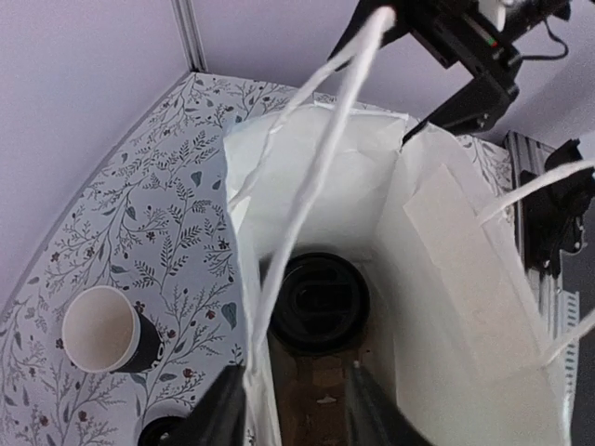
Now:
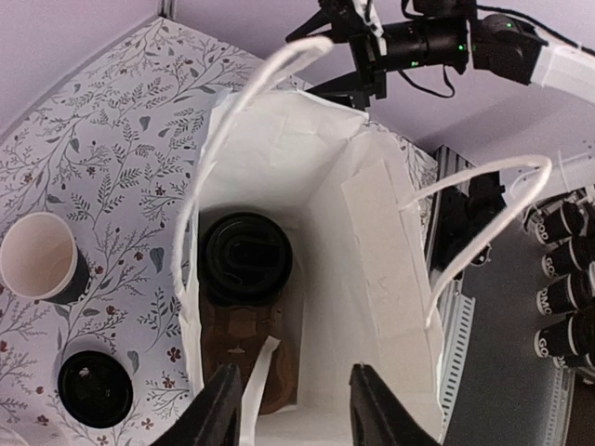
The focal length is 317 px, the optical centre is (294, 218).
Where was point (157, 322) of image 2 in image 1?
hidden
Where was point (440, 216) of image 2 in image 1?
[524, 209]
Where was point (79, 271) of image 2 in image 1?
[147, 339]
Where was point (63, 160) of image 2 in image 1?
[122, 229]
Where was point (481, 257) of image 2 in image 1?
[576, 244]
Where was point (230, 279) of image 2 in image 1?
[301, 330]
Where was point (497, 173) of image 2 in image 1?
[574, 145]
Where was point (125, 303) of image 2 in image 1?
[202, 364]
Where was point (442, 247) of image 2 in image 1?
[533, 242]
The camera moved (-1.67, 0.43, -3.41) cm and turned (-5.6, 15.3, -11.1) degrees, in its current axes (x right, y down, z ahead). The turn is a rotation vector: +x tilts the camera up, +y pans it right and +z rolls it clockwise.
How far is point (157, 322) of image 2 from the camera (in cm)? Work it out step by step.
Match in image 1: hidden, so can't triangulate
Depth by eye ≈ 34.0 cm
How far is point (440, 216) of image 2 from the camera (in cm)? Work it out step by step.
Match in image 1: (524, 209)
Lens distortion: too large to triangulate
Depth by eye ≈ 54.9 cm
